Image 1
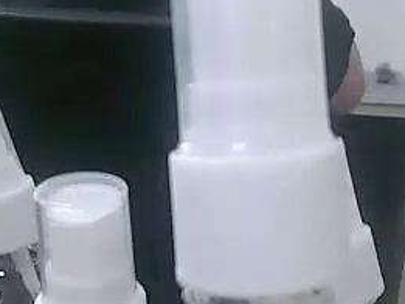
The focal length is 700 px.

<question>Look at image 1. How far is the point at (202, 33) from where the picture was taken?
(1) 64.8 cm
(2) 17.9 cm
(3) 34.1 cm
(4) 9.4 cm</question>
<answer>(4) 9.4 cm</answer>
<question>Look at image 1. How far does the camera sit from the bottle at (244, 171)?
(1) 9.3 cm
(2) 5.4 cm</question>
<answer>(1) 9.3 cm</answer>
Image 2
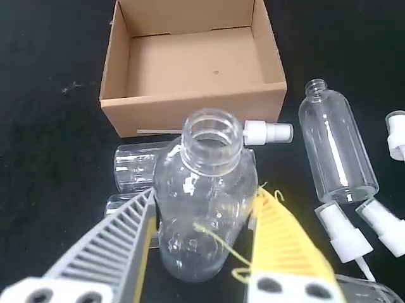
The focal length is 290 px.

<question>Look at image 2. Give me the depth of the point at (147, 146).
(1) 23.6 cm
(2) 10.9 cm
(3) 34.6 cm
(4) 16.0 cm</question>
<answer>(1) 23.6 cm</answer>
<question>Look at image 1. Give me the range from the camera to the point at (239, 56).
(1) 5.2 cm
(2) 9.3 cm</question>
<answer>(2) 9.3 cm</answer>
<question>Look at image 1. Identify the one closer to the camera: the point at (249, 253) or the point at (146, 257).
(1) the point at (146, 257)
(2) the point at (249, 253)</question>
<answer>(2) the point at (249, 253)</answer>
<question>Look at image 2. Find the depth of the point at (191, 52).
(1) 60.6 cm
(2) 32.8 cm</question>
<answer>(2) 32.8 cm</answer>
